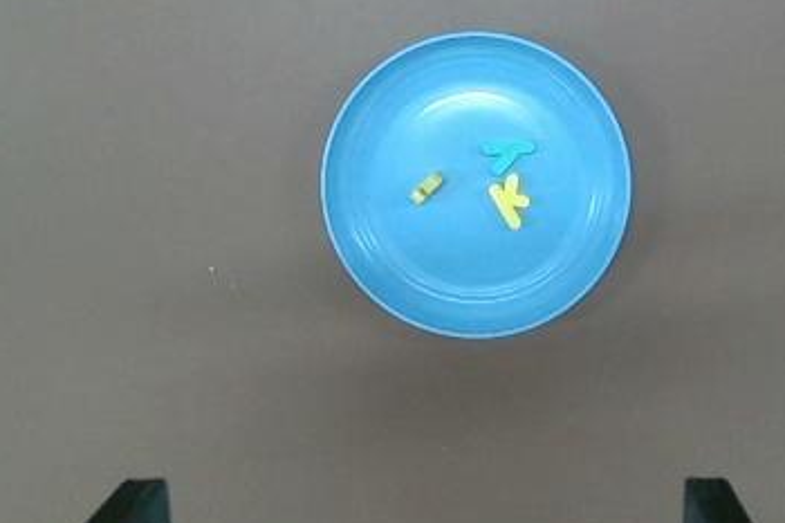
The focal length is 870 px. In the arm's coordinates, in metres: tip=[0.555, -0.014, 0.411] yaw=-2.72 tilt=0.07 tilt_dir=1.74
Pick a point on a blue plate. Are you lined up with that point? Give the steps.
Blue plate: pixel (456, 108)
Going straight down, the gripper lands at: (480, 167)
Error right in the picture ≈ -0.015 m
Error up in the picture ≈ 0.038 m
Picture right, in the arm's axes = (cos(yaw), sin(yaw)) = (cos(-2.72), sin(-2.72)) = (-0.912, -0.409)
Picture up, in the arm's axes = (-sin(yaw), cos(yaw)) = (0.409, -0.912)
Move = error right · picture right + error up · picture up = -0.015 · (-0.912, -0.409) + 0.038 · (0.409, -0.912) = (0.029, -0.029) m
Target = tip + move = (0.555, -0.014) + (0.029, -0.029) = (0.584, -0.043) m
Distance to move = √(0.029² + (-0.029)²) = 0.041 m
Lined up (within 0.02 m)? 0.041 ≥ 0.02, so no
